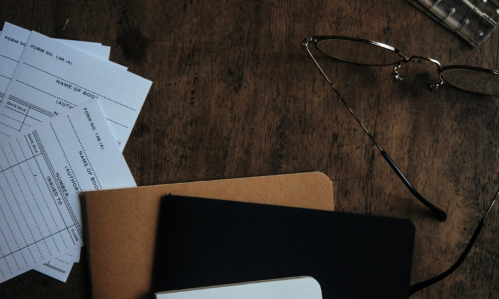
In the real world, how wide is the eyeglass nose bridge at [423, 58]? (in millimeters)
Somewhere near 20 millimeters.

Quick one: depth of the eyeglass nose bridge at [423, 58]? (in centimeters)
Around 35.5 centimeters.

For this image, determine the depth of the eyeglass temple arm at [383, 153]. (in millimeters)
It's about 353 millimeters away.

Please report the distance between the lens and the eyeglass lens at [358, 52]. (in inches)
Maybe 14.1 inches.

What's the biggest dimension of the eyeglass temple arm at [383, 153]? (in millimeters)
I'd say 130 millimeters.

